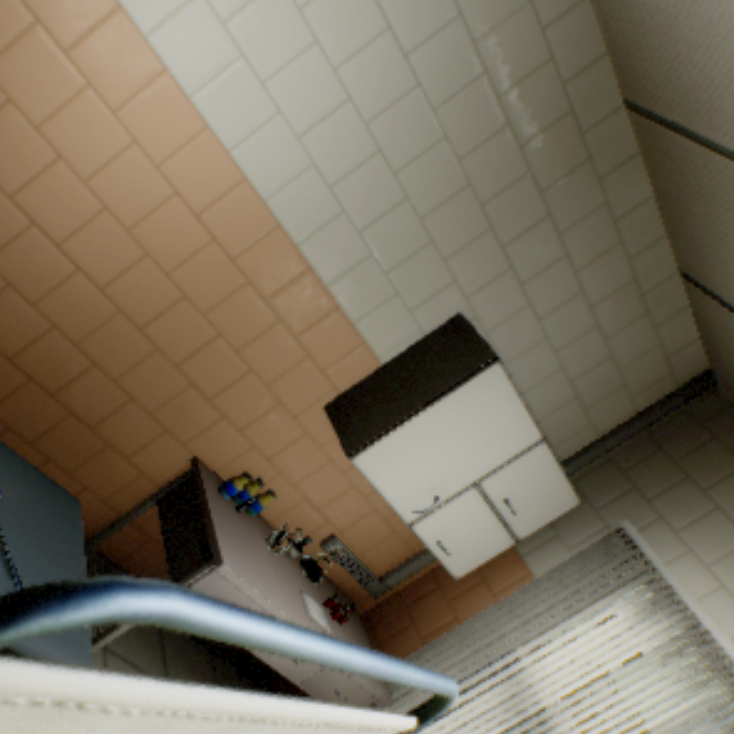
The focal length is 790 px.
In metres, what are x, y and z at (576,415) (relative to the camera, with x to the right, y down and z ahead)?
(1.13, 0.29, 4.54)

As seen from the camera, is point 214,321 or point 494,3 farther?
point 214,321

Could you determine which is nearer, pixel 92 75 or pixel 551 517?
pixel 92 75

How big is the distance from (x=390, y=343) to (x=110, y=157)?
60.9 inches

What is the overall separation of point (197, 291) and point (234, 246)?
250mm

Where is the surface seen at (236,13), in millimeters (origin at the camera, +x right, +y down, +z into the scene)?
(-472, -1225, 2849)

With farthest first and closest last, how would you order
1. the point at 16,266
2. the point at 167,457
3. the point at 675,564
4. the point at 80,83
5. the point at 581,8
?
1. the point at 675,564
2. the point at 167,457
3. the point at 581,8
4. the point at 16,266
5. the point at 80,83

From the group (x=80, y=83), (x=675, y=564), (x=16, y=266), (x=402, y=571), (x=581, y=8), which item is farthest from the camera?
(x=402, y=571)

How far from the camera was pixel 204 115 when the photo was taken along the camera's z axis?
2.99m

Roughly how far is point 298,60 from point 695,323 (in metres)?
2.57

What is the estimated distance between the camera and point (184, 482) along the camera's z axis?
3.79 m

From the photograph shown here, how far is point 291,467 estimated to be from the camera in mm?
4060

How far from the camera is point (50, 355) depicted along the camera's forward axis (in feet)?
10.8

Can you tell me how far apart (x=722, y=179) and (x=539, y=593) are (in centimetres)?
224

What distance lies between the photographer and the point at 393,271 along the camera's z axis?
3.63m

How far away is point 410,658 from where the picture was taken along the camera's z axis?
4453 millimetres

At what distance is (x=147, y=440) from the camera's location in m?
3.67

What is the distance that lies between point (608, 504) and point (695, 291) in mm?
1279

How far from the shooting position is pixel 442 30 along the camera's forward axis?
3.14 meters

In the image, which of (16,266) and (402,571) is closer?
(16,266)

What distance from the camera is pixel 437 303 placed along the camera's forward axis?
3.81 metres

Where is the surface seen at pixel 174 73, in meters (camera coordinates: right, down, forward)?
(-0.70, -1.04, 2.87)

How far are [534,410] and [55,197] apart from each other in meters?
2.68
